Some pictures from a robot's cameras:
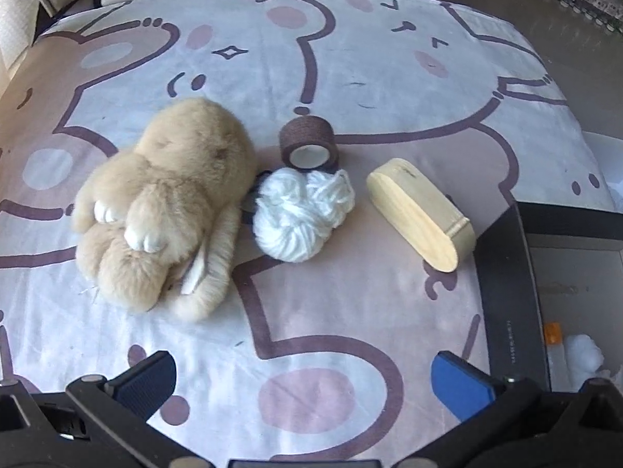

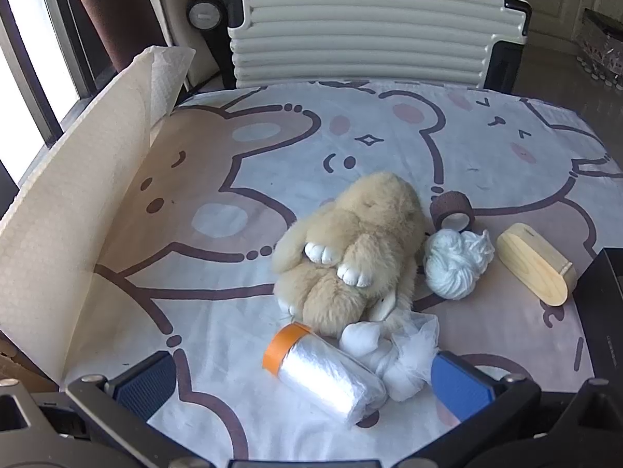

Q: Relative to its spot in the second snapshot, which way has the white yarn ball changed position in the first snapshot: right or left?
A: left
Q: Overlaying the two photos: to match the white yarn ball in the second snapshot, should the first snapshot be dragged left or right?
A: right
